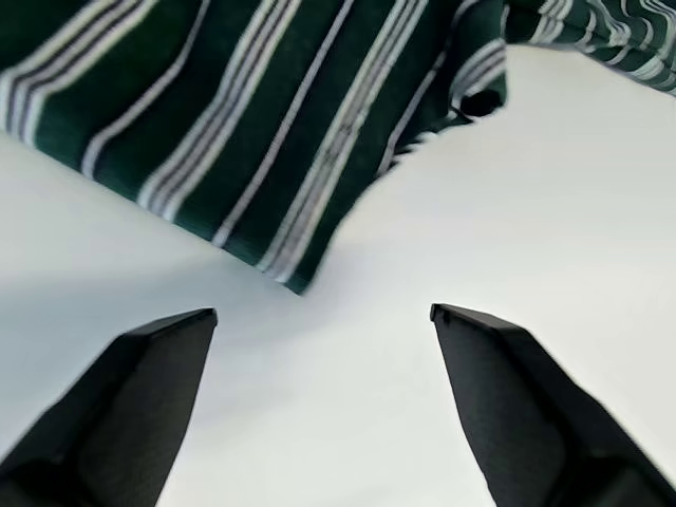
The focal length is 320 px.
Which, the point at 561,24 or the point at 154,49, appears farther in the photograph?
the point at 561,24

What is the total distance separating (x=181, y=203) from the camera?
0.110 meters

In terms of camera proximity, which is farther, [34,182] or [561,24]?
[561,24]

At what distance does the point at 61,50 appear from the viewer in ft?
0.319

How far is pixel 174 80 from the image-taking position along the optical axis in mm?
109

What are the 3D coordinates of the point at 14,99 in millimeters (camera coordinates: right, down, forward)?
(-97, -55, 95)

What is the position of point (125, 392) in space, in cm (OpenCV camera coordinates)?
(-3.9, 2.1, 6.0)

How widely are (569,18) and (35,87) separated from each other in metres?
0.215

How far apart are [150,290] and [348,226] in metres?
0.077

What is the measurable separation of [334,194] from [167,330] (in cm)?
7.8

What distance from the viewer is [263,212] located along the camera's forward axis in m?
0.119

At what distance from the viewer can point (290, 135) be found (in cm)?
12.1

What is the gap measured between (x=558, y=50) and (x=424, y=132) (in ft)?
0.292

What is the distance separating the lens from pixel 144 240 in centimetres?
11.1

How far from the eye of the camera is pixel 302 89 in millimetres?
120

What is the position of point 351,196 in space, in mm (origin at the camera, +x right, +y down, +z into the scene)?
(7, -33, 128)

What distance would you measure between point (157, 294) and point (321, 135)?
84mm

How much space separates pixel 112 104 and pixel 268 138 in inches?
1.96

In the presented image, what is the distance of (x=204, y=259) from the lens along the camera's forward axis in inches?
4.58

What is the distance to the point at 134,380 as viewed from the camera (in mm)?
63
